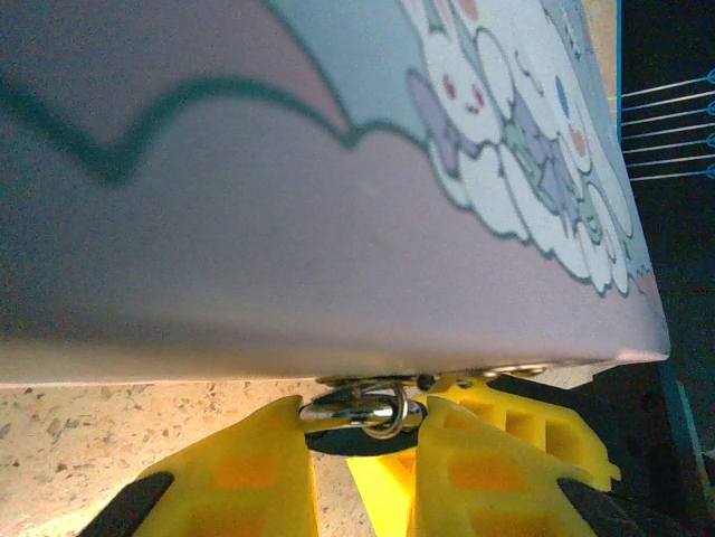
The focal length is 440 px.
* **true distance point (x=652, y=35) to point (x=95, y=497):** 71.2 cm
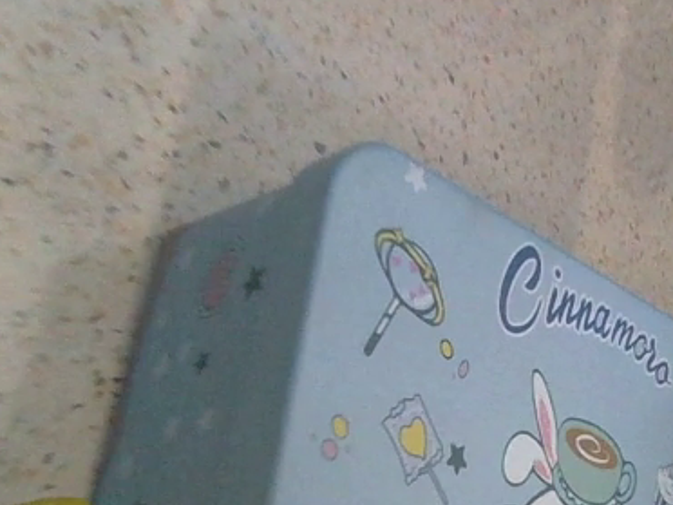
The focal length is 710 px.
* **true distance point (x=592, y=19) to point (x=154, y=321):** 29.2 cm
